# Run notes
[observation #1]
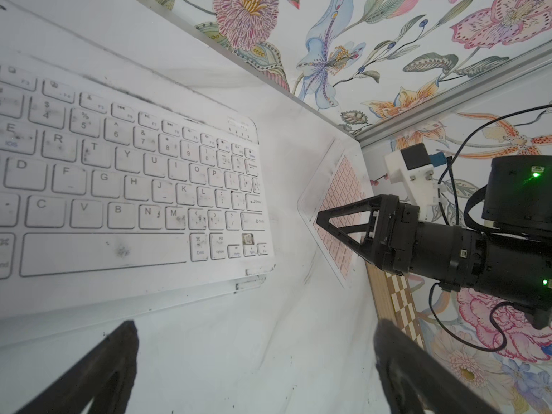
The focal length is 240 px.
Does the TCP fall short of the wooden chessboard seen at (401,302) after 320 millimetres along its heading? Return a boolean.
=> False
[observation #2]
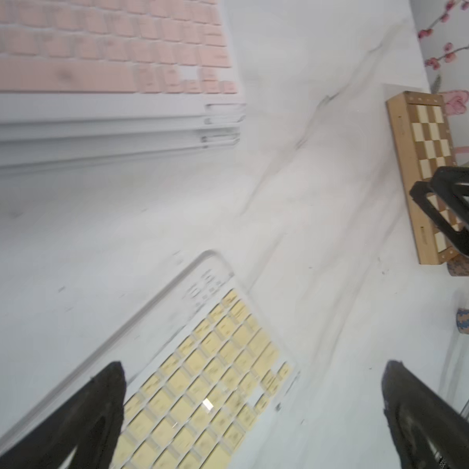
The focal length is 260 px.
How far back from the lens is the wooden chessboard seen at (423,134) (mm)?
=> 388 millimetres.
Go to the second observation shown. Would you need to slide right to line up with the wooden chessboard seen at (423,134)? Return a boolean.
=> True
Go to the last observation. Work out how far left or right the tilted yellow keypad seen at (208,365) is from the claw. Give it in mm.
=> Left by 39 millimetres.
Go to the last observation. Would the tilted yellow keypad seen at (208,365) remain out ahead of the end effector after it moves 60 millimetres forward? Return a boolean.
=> True
